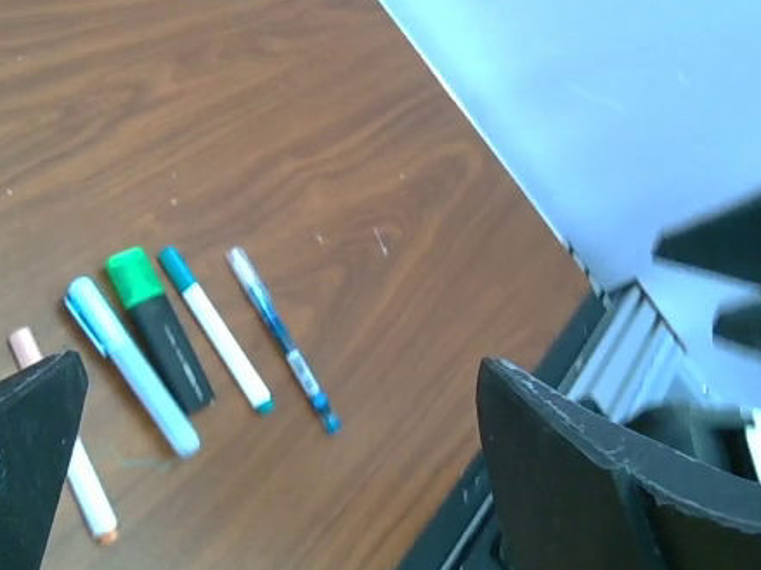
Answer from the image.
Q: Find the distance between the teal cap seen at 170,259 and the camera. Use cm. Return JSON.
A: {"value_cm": 43.5}
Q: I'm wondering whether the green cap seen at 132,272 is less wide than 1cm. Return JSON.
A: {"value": false}
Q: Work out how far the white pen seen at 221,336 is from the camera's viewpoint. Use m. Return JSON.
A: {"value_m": 0.431}
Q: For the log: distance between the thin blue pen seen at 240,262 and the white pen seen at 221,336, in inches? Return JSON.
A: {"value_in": 2.4}
